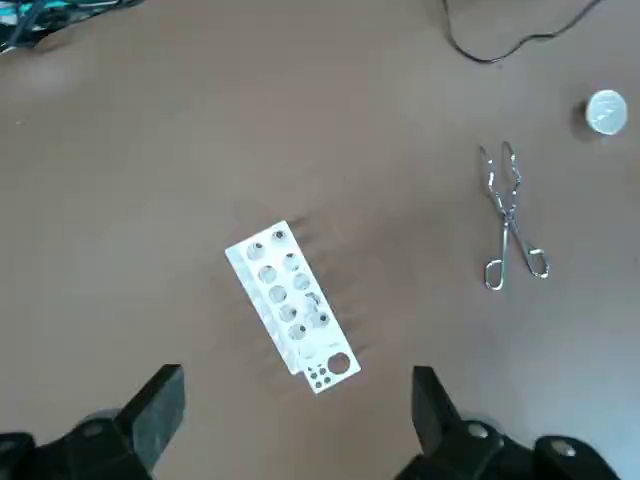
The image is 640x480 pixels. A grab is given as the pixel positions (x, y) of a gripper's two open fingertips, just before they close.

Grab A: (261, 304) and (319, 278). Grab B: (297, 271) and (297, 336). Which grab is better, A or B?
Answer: A

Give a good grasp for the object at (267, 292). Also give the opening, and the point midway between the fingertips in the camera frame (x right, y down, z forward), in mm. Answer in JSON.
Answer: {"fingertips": [[268, 320], [327, 290]], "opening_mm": 90, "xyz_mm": [-32, 81, 528]}

